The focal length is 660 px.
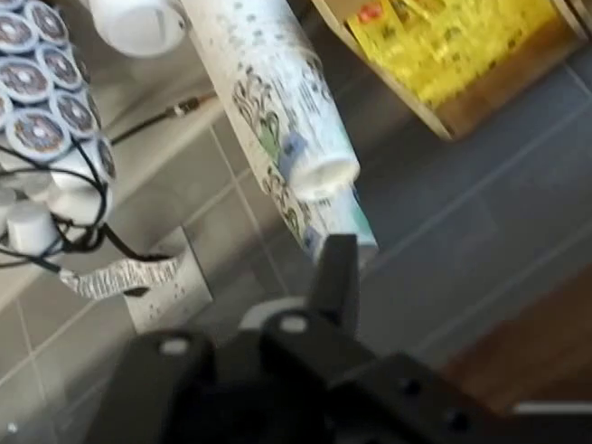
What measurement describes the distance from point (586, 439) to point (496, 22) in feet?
1.751

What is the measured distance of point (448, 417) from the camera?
0.085 m

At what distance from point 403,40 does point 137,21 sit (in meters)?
0.290

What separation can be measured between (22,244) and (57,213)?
4.6 centimetres

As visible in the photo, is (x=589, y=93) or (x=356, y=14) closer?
(x=356, y=14)

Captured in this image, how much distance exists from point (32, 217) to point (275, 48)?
0.309 m

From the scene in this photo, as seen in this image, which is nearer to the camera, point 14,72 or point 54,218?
point 14,72

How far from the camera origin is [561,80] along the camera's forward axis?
2.089ft

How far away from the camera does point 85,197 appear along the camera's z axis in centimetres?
68.6

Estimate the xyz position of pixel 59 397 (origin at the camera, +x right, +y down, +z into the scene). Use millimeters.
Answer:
(-306, 230, 960)

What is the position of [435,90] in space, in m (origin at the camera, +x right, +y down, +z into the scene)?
(0.131, -0.124, 0.608)

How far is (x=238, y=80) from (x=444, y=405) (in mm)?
513

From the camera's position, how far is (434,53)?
56.5 cm

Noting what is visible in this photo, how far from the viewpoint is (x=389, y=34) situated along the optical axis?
0.537 m

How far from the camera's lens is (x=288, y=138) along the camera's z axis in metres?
0.539

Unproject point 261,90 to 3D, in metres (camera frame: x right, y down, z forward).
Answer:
(-0.027, -0.109, 0.556)

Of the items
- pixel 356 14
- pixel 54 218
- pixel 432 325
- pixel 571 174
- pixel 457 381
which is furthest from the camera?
pixel 54 218

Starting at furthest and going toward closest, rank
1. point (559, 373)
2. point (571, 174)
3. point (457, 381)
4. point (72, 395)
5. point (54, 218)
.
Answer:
1. point (72, 395)
2. point (54, 218)
3. point (571, 174)
4. point (457, 381)
5. point (559, 373)

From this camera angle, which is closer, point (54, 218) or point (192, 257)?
point (54, 218)

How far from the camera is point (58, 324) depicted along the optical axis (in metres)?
0.988

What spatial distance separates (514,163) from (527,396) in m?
0.396

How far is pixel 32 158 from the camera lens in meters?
0.603

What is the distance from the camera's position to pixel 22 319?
3.389 ft
